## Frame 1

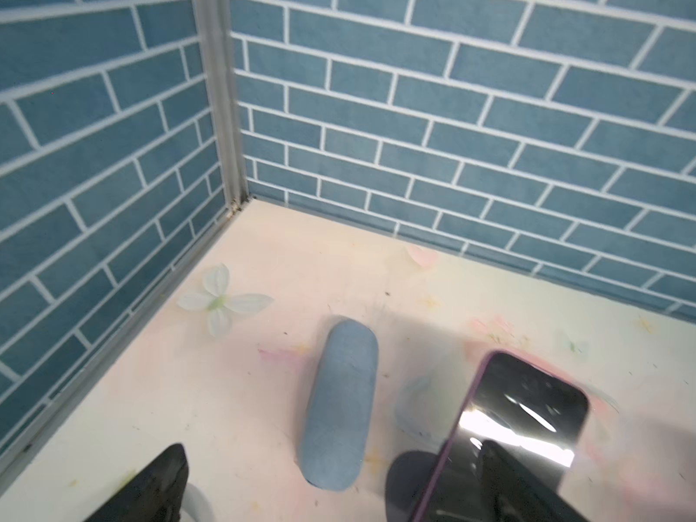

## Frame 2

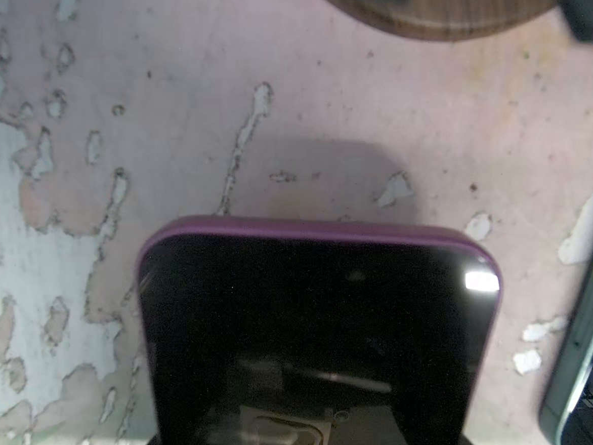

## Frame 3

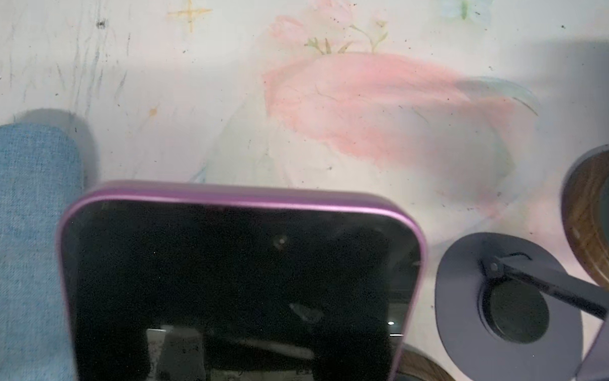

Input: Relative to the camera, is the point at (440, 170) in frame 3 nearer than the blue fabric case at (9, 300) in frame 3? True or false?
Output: false
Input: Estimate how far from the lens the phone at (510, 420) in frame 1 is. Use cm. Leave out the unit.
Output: 20.3
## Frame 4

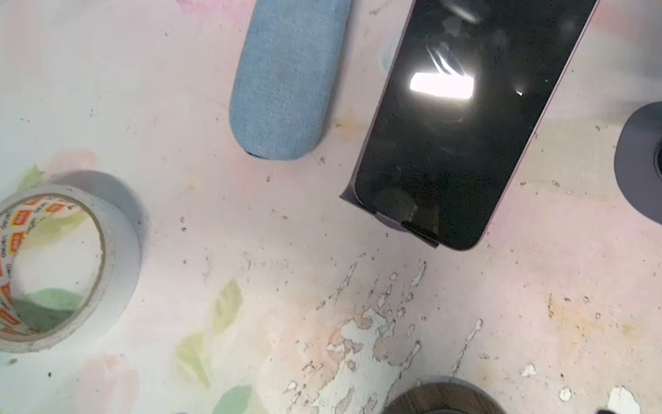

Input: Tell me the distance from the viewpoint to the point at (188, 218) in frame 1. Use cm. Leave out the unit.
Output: 46.3
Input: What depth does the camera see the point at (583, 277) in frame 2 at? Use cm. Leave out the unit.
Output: 8.7
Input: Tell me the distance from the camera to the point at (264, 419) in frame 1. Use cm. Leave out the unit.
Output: 27.9
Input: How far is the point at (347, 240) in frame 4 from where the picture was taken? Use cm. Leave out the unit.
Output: 26.0
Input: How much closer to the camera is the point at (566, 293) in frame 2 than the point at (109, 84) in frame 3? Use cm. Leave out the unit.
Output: 11.5
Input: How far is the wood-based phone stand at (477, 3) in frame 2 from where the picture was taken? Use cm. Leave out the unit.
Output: 7.1
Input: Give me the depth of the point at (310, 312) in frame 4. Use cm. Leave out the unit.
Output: 25.4
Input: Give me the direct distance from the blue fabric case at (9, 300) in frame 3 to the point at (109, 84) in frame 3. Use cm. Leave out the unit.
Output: 13.4
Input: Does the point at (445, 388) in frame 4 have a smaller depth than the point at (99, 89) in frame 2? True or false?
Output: false
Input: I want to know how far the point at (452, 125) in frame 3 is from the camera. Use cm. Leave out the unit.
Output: 25.1
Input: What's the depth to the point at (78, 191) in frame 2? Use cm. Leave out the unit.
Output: 8.5
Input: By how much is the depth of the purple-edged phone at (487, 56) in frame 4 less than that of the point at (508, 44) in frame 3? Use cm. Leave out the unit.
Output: 11.4
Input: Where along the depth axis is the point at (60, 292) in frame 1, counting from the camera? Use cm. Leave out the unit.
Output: 28.3
